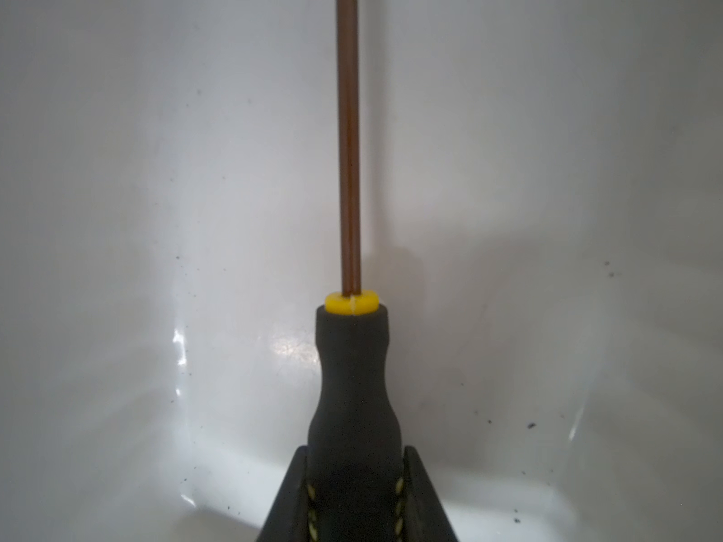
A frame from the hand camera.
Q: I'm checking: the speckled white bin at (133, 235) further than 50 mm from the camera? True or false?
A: True
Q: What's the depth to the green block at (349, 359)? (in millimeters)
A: I'd need a view that shows the green block, and this one doesn't.
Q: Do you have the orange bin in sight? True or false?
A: False
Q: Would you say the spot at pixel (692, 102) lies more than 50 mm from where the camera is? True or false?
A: True
